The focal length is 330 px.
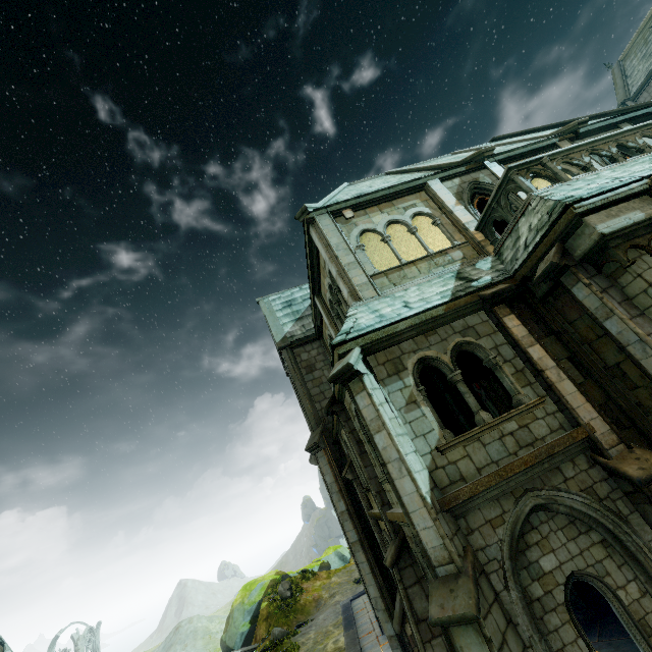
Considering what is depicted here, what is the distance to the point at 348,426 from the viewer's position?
9.85 m

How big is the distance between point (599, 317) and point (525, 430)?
2.68 metres

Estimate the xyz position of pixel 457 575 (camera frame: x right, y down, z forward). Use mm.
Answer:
(2112, 3987, 5219)

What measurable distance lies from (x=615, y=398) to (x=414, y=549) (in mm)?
5685

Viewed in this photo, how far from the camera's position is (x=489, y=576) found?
18.0ft

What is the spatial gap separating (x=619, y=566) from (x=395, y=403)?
468cm

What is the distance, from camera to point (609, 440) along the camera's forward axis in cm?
631

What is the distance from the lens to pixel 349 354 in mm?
7160

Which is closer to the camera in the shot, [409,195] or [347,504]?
[409,195]

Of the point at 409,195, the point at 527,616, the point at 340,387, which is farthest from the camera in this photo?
the point at 409,195

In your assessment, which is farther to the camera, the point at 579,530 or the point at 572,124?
the point at 572,124

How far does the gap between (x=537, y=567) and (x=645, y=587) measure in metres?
1.76

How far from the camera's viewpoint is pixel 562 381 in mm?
6906

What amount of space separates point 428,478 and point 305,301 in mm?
16486

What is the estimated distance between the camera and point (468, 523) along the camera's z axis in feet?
19.2

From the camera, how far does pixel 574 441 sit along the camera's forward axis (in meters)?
6.29

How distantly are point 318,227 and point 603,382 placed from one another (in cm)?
860

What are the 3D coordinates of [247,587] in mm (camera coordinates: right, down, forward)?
(-7076, 23421, 29219)

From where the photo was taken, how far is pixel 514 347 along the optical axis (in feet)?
24.4

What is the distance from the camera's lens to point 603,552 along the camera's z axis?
5.86m

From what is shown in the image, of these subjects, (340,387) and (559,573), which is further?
(340,387)

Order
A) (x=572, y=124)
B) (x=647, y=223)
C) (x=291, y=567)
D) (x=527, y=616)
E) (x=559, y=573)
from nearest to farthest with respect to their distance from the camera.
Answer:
(x=527, y=616), (x=559, y=573), (x=647, y=223), (x=572, y=124), (x=291, y=567)

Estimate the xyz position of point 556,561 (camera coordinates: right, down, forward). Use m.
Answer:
(4.10, 4.19, 5.80)
